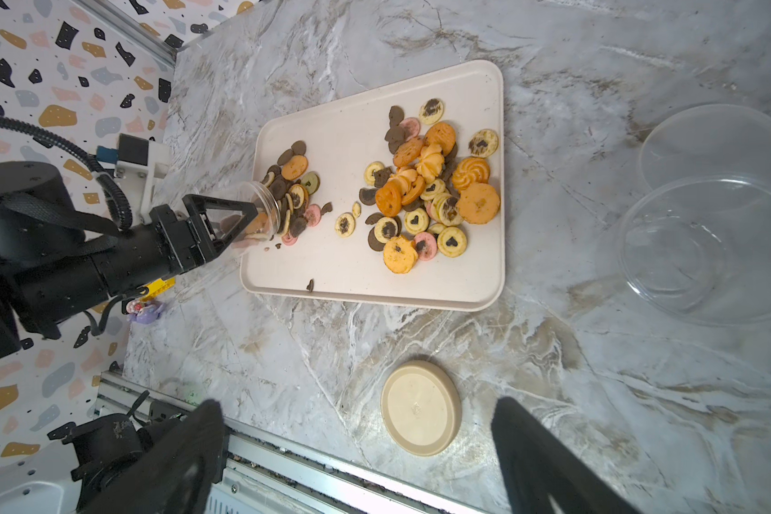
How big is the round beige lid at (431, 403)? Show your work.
Actual size ≈ 8.3 cm
Edges: (386, 426), (456, 391)
Apparent size = √((456 - 386)² + (426 - 391)²) = 78 px
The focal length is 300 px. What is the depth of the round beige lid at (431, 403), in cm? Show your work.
Depth = focal length · actual size / apparent size = 300 · 8.3 / 78 = 31.9 cm
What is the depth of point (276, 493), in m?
0.392
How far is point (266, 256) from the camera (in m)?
0.470
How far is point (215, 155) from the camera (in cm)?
58.8
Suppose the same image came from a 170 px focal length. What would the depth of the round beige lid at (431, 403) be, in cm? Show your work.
Depth = focal length · actual size / apparent size = 170 · 8.3 / 78 = 18.1 cm
